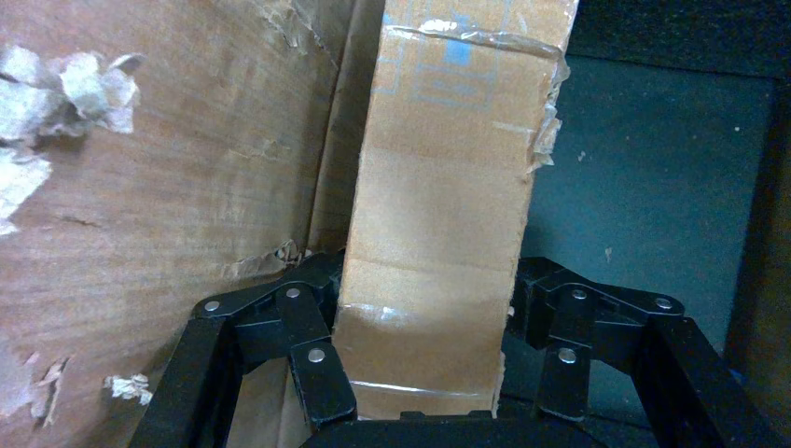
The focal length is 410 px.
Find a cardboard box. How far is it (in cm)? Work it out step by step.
Position in the image: (463, 126)
Opposite edges: (357, 189), (525, 217)
Span in the image = √((525 − 357)² + (217 − 189)²) = 170 px
Actual span ≈ 5.3 cm
Depth = focal length × actual span ÷ span in the image = 410 × 5.3 ÷ 170 = 12.8 cm
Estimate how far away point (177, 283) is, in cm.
11.1
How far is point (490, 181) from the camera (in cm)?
12.5
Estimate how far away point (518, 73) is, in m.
0.121
